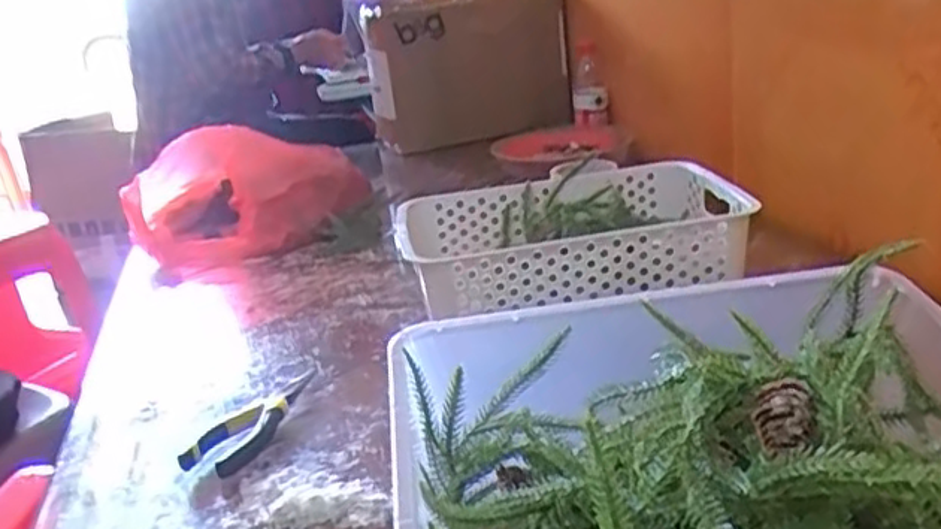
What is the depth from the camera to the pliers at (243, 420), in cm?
71.9
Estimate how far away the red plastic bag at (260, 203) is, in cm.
124.5
